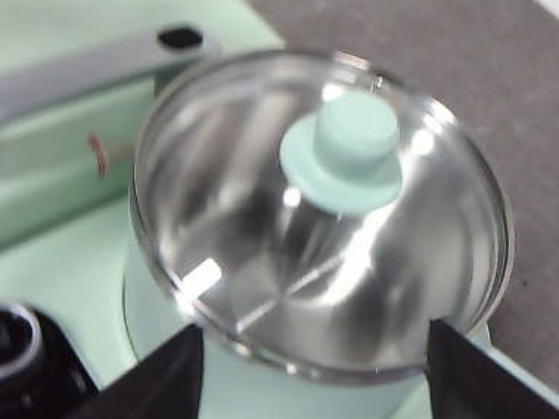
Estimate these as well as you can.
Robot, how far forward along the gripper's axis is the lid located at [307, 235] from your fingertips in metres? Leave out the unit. 0.211
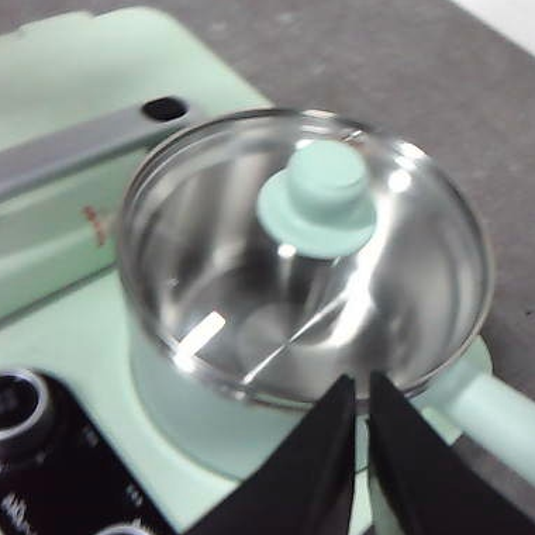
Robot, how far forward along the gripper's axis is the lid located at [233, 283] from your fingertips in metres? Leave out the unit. 0.201
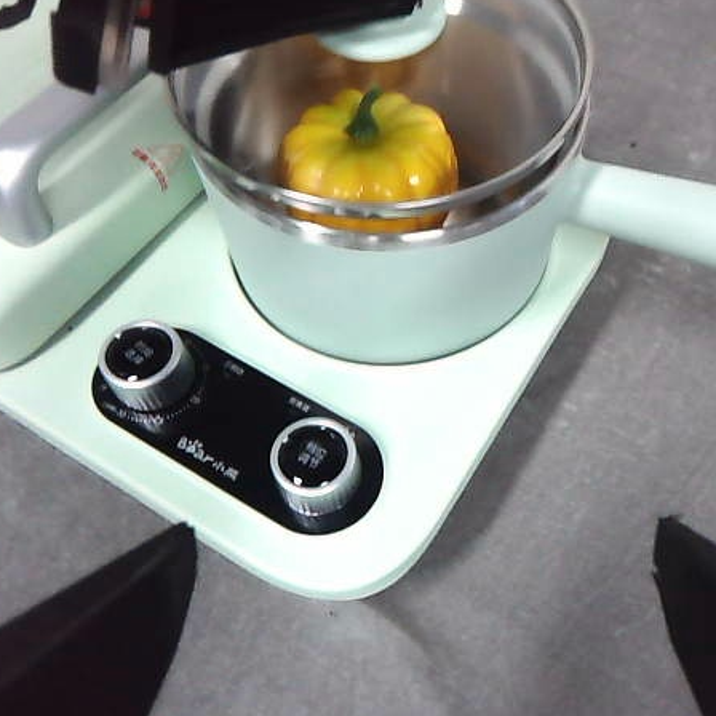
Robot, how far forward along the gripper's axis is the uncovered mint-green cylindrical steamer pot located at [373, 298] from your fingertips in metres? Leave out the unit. 0.160
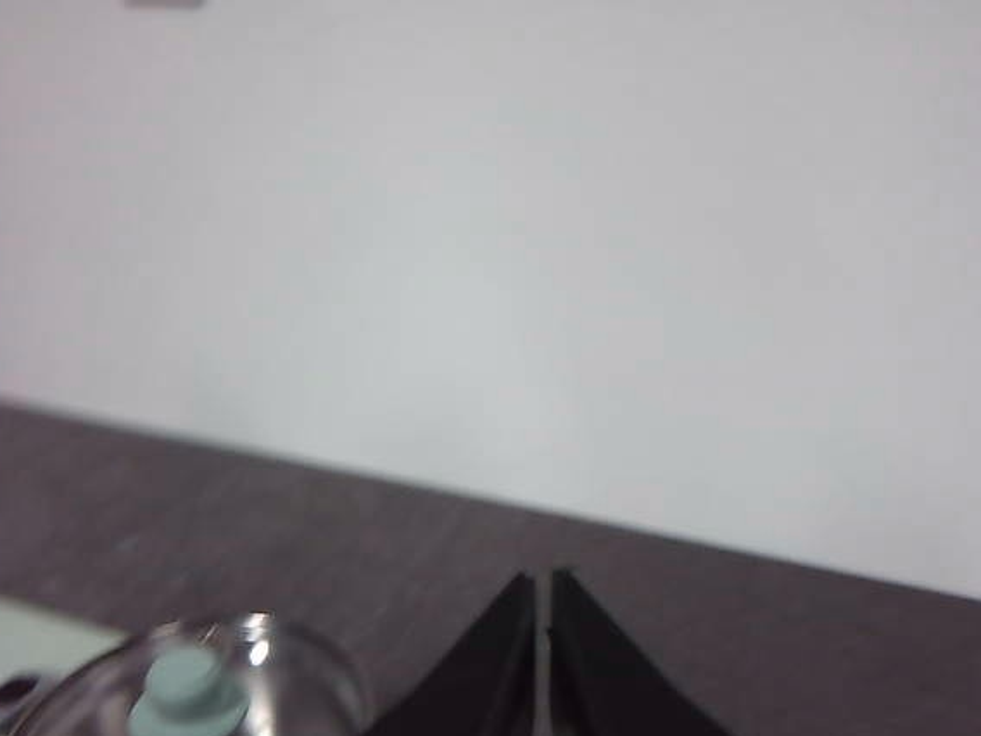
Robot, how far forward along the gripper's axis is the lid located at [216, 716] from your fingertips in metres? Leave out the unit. 0.166
